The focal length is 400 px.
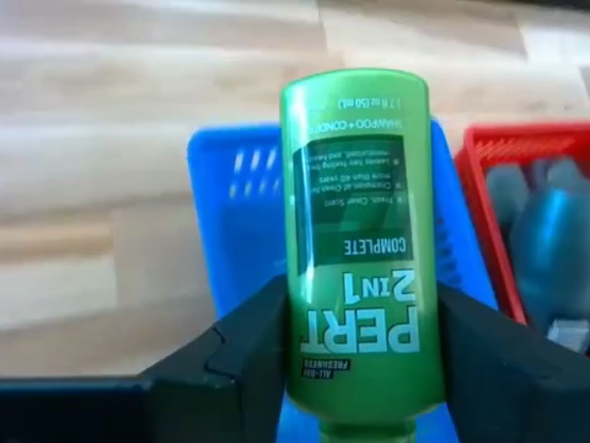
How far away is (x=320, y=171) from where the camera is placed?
3.35 inches

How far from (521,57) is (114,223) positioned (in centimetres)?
31.2

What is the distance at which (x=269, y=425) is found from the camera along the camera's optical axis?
81 mm

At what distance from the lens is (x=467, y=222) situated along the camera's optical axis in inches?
6.89

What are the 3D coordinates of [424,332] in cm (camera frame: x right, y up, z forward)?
(2.7, -2.3, 8.0)

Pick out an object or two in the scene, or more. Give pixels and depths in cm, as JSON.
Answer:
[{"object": "green Pert tube", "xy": [353, 234], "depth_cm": 8.1}]

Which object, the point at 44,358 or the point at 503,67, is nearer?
the point at 44,358

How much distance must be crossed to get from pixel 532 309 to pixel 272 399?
0.139 meters

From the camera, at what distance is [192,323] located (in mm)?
189

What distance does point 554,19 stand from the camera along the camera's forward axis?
12.75 inches

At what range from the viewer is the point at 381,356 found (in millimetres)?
77

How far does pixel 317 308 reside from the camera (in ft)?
0.270

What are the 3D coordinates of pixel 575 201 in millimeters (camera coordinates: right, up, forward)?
(120, 9, 161)

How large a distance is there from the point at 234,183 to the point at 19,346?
11.0cm

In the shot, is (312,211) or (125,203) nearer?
(312,211)

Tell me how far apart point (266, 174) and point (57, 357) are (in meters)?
0.118

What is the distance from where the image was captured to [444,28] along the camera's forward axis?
28.3 centimetres

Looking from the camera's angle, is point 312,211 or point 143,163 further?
point 143,163
